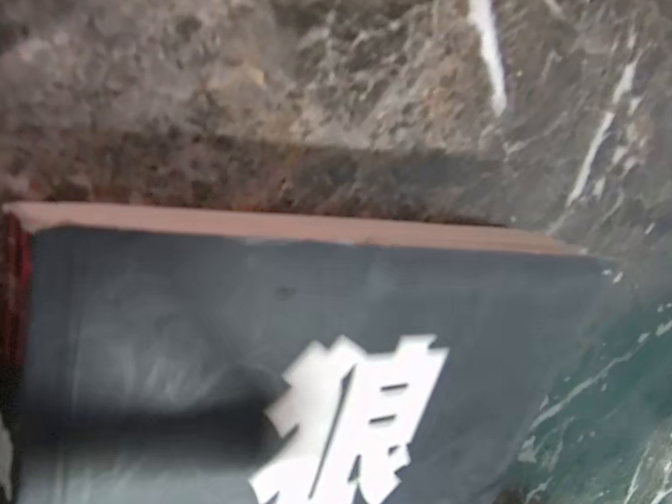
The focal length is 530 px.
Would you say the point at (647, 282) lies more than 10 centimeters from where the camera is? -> yes
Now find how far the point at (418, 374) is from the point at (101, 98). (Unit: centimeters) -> 8.6 centimeters
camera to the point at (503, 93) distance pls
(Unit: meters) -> 0.153 meters
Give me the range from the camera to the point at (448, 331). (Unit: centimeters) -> 12.9 centimeters
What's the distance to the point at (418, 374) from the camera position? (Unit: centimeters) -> 12.7 centimeters
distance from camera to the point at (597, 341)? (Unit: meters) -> 0.256 meters
